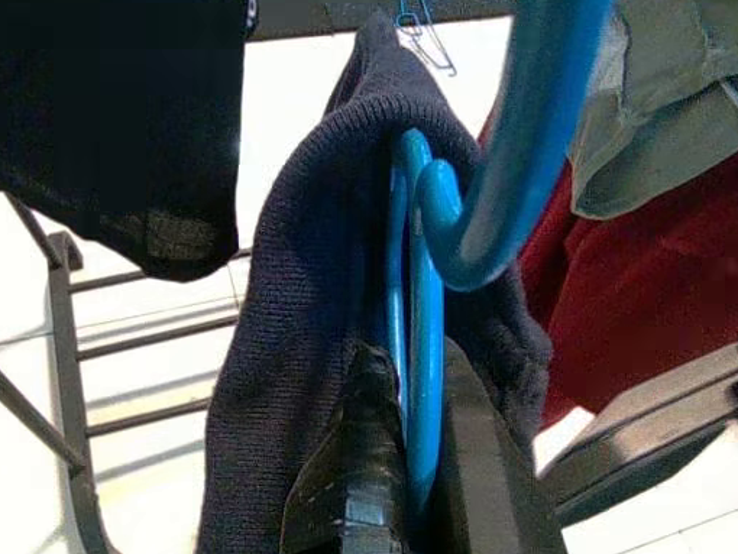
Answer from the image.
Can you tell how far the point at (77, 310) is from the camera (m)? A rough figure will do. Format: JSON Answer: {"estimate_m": 0.84}
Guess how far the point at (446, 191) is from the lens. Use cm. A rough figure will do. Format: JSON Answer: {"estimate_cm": 7}
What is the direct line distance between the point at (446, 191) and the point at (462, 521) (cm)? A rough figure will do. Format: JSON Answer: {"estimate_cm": 4}
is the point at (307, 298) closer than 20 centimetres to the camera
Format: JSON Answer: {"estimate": true}
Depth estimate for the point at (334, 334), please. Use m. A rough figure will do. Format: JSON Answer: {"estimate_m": 0.11}
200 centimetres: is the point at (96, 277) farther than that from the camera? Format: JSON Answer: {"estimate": false}
